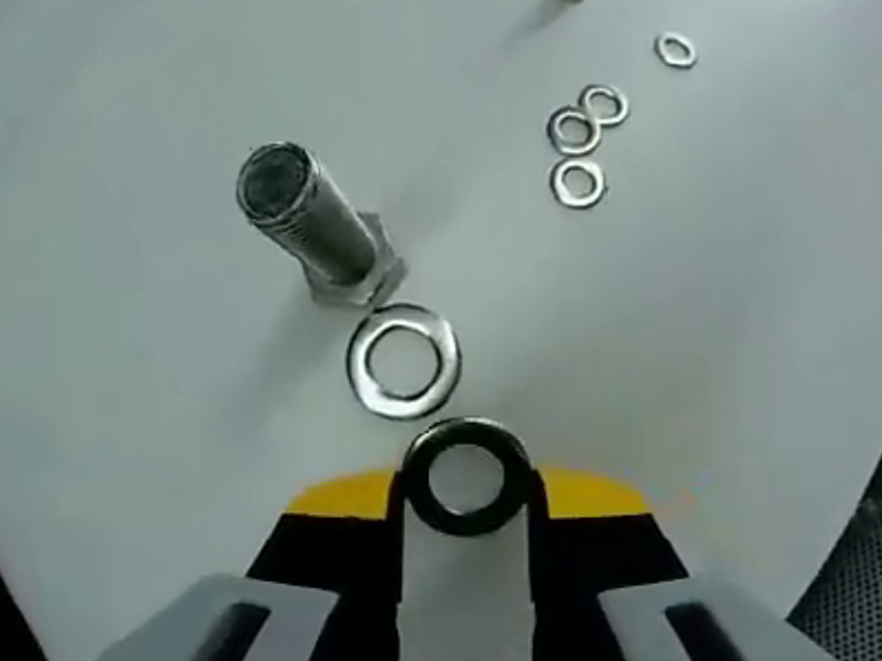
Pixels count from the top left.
1. Determine whether the large shiny washer at <401, 317> is narrower than 3in. True or false?
true
2. How far is the large shiny washer at <401, 317> from me, looking through this camera in inches?
approximately 5.8in
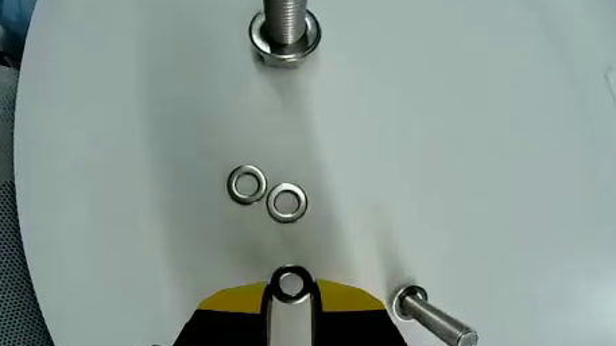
3. Determine whether the small round silver metal washer at <283, 218> is narrower than 1.2in. True or false?
true
4. How far is the small round silver metal washer at <283, 218> from me, looking through this camera in inches?
approximately 5.2in
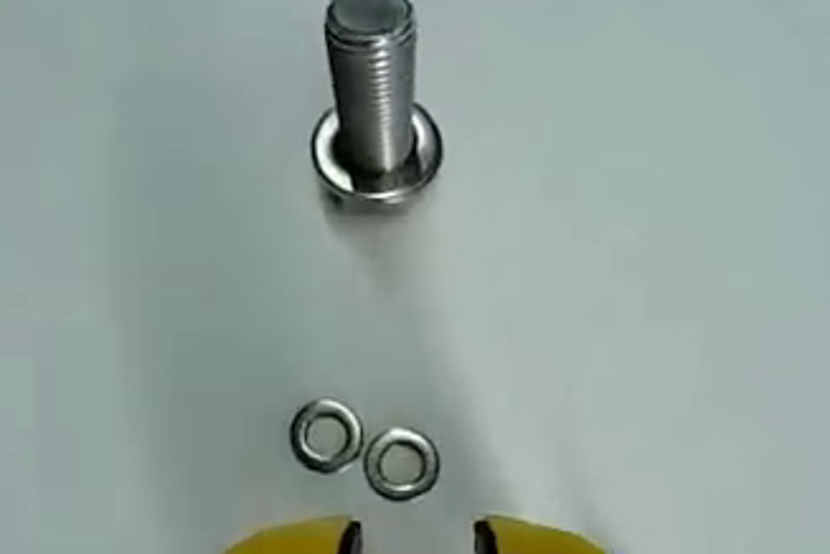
5. How far is the small round silver metal washer at <323, 407> from me, looking through this camera in inches?
approximately 5.4in
